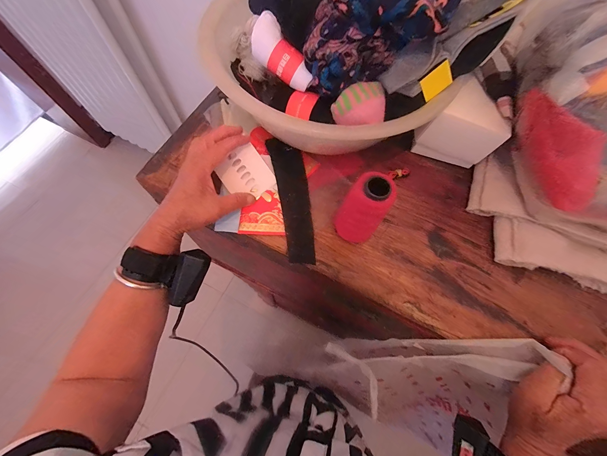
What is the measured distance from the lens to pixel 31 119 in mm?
1402

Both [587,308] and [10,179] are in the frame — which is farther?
[10,179]

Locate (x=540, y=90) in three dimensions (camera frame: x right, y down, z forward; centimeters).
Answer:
(25.5, -14.7, 27.6)

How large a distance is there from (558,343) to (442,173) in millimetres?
246

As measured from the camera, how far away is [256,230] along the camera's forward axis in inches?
13.40

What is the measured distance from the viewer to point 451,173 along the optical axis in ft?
1.277

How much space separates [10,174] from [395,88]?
1.999m

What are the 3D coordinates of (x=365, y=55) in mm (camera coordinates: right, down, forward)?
(70, -194, 289)

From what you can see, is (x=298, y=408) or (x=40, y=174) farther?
(x=40, y=174)

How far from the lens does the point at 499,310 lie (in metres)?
0.317

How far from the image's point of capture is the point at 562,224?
1.048 feet

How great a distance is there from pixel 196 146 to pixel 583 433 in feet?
1.676

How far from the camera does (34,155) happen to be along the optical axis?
4.588 ft

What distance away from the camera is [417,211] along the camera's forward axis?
36.5 cm

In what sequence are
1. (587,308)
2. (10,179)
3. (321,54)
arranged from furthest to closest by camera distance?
(10,179)
(587,308)
(321,54)

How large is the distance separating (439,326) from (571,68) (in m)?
0.296

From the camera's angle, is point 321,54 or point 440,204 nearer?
point 321,54

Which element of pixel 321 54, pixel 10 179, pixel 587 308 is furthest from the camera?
pixel 10 179

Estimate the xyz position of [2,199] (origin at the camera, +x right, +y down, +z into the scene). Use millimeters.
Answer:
(-1617, -151, 1381)

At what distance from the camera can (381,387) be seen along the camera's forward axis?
0.380m

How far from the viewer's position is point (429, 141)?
0.369m

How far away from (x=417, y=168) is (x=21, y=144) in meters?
1.966

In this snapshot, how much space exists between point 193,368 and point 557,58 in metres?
1.427
